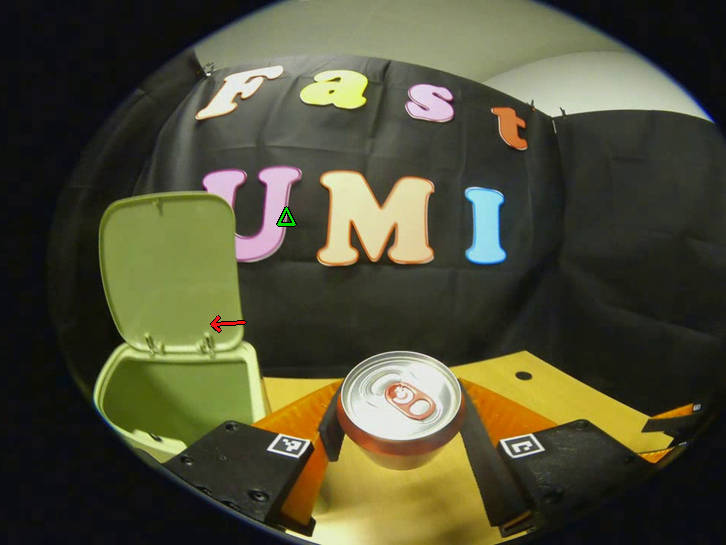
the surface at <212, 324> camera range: 22 cm
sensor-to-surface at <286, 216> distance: 60 cm
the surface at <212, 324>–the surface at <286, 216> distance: 44 cm
